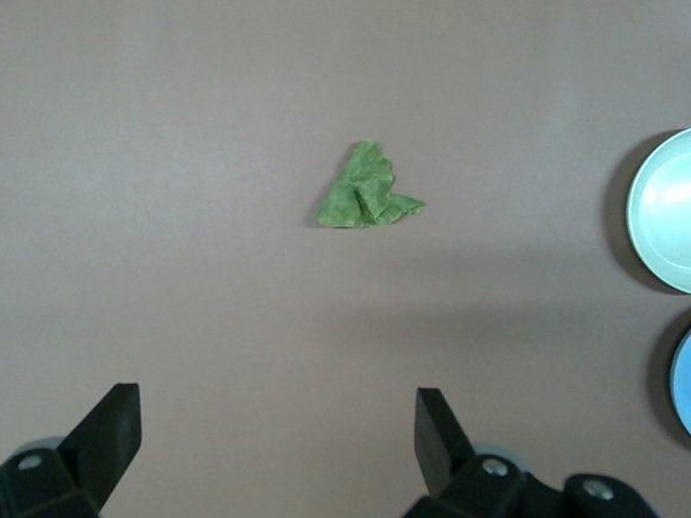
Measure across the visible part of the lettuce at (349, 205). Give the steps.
Actual size ≈ 10.1 cm
Endpoints: (323, 226), (392, 173)
Apparent size = √((392 - 323)² + (226 - 173)²) = 87 px
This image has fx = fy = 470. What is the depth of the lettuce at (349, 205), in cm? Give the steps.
Depth = focal length × actual size / apparent size = 470 × 10.1 / 87 = 54.6 cm
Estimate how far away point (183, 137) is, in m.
0.561
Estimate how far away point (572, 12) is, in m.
0.548
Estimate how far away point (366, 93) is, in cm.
55.5
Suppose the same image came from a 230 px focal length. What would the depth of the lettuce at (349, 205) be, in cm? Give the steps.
Depth = focal length × actual size / apparent size = 230 × 10.1 / 87 = 26.7 cm
